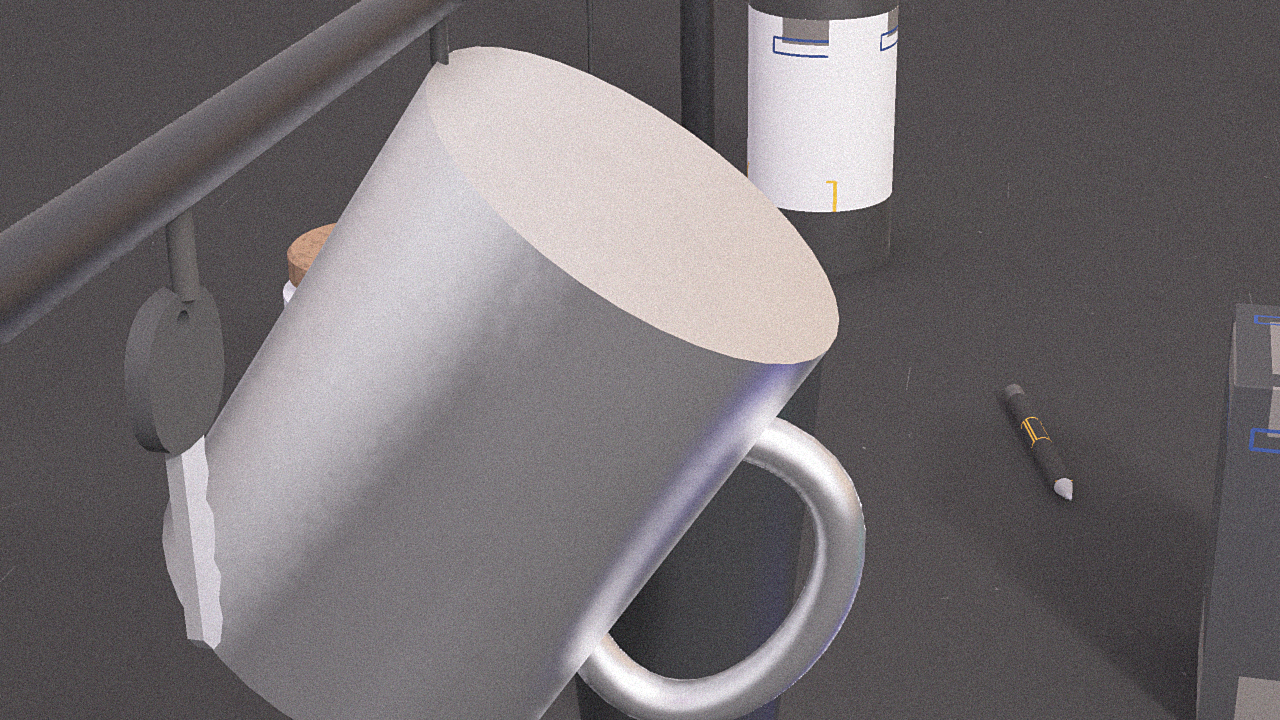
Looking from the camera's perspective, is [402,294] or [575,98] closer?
[402,294]

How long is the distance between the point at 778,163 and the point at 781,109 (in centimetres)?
3.3

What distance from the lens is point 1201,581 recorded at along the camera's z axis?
2.836ft

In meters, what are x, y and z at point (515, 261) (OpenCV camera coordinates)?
(-0.021, -0.016, 0.335)

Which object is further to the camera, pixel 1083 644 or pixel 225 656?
pixel 1083 644

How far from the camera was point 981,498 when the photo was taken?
93.9 centimetres

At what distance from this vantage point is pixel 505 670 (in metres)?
0.379

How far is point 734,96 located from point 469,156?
1252 mm

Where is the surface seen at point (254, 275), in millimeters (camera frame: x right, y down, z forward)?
(-234, -51, 1227)

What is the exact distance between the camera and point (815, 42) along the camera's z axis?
45.60 inches

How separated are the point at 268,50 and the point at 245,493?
1414mm

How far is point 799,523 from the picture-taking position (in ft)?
1.580

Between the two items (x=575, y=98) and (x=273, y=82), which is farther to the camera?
(x=575, y=98)

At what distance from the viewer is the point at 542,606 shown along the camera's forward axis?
0.370 meters

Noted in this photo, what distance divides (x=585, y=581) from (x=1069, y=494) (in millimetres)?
595

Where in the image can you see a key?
[176,427]

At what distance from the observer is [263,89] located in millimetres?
286

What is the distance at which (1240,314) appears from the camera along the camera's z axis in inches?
29.93
